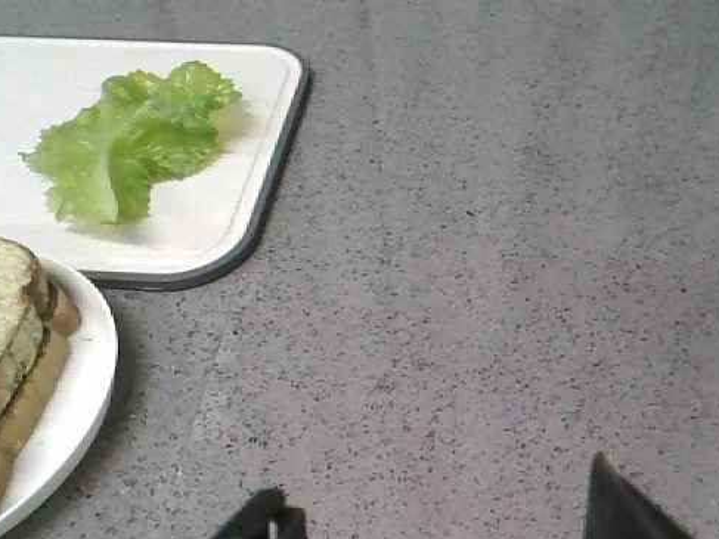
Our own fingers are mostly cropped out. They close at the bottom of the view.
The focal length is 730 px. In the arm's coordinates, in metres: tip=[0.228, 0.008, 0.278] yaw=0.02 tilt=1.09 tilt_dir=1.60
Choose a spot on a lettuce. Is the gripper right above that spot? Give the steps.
Lettuce: at (146, 133)
Where the gripper would land: below the image
Gap right in the image: about -0.173 m
Gap up in the image: about 0.331 m
Image right, in the arm's axes = (cos(yaw), sin(yaw)) = (cos(0.02), sin(0.02)) = (1.000, 0.020)
Image up, in the arm's axes = (-sin(yaw), cos(yaw)) = (-0.020, 1.000)
Move = gap right * image right + gap up * image up = -0.173 * (1.000, 0.020) + 0.331 * (-0.020, 1.000) = (-0.180, 0.328) m
Target = tip + move = (0.228, 0.008) + (-0.180, 0.328) = (0.048, 0.336) m
Distance to move = sqrt((-0.180)^2 + 0.328^2) = 0.374 m
Lined up (within 0.02 m)? 0.374 >= 0.02, so no
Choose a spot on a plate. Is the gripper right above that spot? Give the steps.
Plate: at (74, 412)
Where the gripper would land: below the image
Gap right in the image: about -0.167 m
Gap up in the image: about 0.143 m
Image right, in the arm's axes = (cos(yaw), sin(yaw)) = (cos(0.02), sin(0.02)) = (1.000, 0.020)
Image up, in the arm's axes = (-sin(yaw), cos(yaw)) = (-0.020, 1.000)
Move = gap right * image right + gap up * image up = -0.167 * (1.000, 0.020) + 0.143 * (-0.020, 1.000) = (-0.170, 0.140) m
Target = tip + move = (0.228, 0.008) + (-0.170, 0.140) = (0.058, 0.148) m
Distance to move = sqrt((-0.170)^2 + 0.140^2) = 0.220 m
Lined up (within 0.02 m)? 0.220 >= 0.02, so no
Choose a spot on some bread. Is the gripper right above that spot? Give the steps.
Bread: at (19, 318)
Where the gripper would land: below the image
Gap right in the image: about -0.185 m
Gap up in the image: about 0.169 m
Image right, in the arm's axes = (cos(yaw), sin(yaw)) = (cos(0.02), sin(0.02)) = (1.000, 0.020)
Image up, in the arm's axes = (-sin(yaw), cos(yaw)) = (-0.020, 1.000)
Move = gap right * image right + gap up * image up = -0.185 * (1.000, 0.020) + 0.169 * (-0.020, 1.000) = (-0.188, 0.165) m
Target = tip + move = (0.228, 0.008) + (-0.188, 0.165) = (0.040, 0.173) m
Distance to move = sqrt((-0.188)^2 + 0.165^2) = 0.250 m
Lined up (within 0.02 m)? 0.250 >= 0.02, so no
